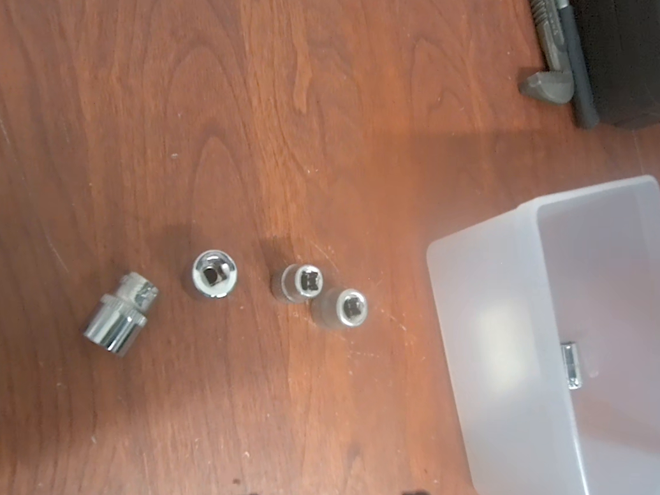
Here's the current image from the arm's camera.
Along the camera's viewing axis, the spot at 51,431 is 5.7 in out.
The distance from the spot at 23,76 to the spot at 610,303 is 11.7 in.
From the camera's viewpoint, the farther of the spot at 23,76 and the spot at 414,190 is the spot at 414,190.
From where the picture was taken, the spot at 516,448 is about 7.5 in away.
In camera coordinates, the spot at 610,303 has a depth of 9.6 in.
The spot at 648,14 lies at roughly 11.1 in from the camera.
